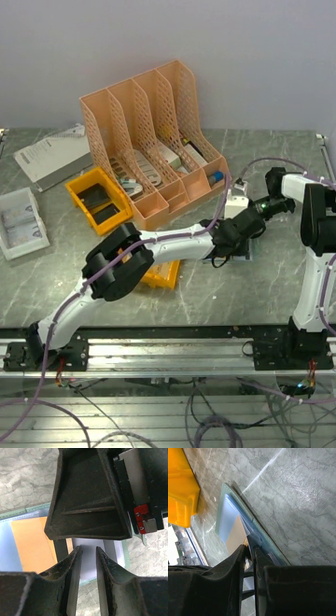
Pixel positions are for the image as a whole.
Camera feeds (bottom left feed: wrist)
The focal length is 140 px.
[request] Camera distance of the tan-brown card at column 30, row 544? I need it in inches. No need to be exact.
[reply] That's 5 inches.
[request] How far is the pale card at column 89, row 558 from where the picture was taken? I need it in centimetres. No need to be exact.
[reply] Its depth is about 16 centimetres.
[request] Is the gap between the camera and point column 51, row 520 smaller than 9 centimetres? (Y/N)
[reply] N
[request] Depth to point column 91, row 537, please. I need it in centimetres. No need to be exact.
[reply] Its depth is about 10 centimetres.
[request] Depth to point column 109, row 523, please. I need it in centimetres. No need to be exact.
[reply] The camera is 9 centimetres from point column 109, row 523.
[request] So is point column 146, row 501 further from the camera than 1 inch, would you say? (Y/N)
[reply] Y
